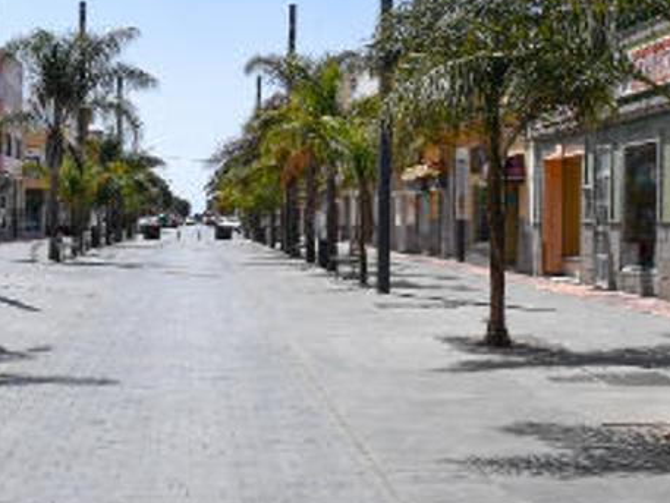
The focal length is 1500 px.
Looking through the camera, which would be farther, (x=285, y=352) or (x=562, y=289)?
(x=562, y=289)

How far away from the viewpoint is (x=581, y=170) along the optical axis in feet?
102

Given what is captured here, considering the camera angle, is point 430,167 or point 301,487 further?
point 430,167

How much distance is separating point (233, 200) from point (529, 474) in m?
62.7

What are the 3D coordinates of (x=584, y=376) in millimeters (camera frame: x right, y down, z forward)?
(2186, 1099, 13465)

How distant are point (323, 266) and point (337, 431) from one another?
28746mm

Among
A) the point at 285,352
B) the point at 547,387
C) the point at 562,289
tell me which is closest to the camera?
the point at 547,387

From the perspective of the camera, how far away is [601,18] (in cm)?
1046

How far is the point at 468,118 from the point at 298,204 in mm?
52960

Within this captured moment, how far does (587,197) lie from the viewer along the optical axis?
1143 inches

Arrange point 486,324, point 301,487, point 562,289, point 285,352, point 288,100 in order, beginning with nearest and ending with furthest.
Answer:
point 301,487, point 285,352, point 486,324, point 562,289, point 288,100

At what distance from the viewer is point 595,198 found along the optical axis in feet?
93.3

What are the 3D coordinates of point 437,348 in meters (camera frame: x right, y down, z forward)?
(1.09, 1.03, 16.16)

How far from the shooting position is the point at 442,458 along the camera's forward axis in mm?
8874

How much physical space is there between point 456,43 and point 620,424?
3016 millimetres

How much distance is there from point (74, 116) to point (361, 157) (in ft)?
54.9

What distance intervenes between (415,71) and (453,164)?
34708 mm

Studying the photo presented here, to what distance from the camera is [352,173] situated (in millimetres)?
34485

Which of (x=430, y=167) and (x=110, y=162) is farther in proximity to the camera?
(x=110, y=162)

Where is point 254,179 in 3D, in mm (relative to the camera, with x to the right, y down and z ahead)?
(-2871, -2550, 53116)

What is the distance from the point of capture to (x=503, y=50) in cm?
1033

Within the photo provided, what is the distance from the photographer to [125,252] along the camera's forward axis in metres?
54.6

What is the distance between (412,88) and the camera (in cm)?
1089
